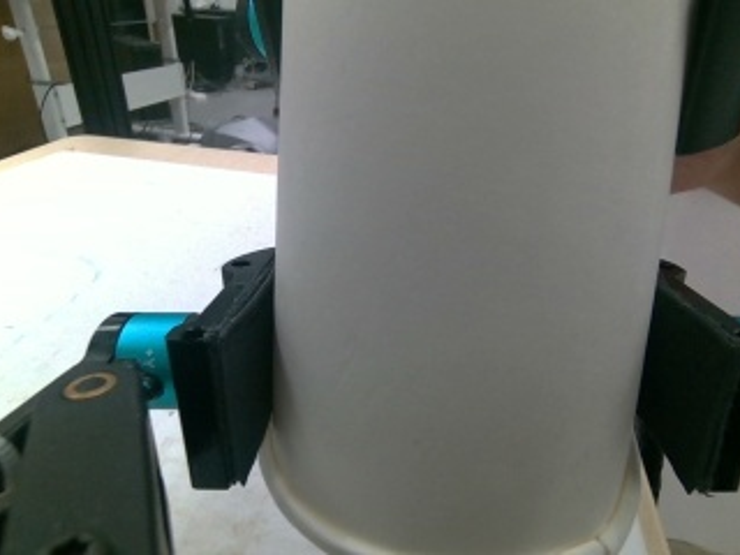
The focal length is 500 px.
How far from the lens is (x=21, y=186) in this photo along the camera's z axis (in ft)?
1.483

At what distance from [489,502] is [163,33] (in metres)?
3.443

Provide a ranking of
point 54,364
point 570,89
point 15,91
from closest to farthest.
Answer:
point 570,89
point 54,364
point 15,91

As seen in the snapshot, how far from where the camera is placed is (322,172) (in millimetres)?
65

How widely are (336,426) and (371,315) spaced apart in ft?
0.060

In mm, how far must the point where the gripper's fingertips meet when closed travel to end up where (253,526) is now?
124

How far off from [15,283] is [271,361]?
0.307 m

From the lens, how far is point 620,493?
7.7 cm

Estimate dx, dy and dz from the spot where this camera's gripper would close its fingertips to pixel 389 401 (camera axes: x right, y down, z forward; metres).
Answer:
(-0.014, 0.009, -0.046)

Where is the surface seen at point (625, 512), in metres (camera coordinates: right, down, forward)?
(0.040, 0.037, 0.076)

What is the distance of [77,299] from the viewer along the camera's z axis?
0.305 meters

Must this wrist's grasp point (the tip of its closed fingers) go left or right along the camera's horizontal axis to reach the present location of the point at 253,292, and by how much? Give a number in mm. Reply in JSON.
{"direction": "left", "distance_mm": 36}

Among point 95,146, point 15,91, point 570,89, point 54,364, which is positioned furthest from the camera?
point 15,91

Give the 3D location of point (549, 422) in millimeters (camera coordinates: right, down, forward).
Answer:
(24, 19, 65)

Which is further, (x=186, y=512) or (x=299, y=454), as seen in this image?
(x=186, y=512)

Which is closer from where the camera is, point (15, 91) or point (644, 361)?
point (644, 361)

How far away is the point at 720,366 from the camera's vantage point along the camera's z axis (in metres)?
0.065

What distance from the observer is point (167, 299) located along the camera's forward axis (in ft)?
1.012

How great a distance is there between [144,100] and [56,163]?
7.387 ft

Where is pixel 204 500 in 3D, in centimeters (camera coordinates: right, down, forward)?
(-6.2, 8.4, 19.3)

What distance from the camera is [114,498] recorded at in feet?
0.169

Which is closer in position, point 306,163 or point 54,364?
point 306,163

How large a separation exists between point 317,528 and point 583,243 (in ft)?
0.184

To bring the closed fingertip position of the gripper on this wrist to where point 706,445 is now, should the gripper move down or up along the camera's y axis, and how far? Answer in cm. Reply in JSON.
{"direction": "down", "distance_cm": 1.7}

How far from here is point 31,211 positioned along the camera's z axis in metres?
0.407

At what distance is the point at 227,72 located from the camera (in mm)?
3731

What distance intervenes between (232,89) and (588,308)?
3.871 metres
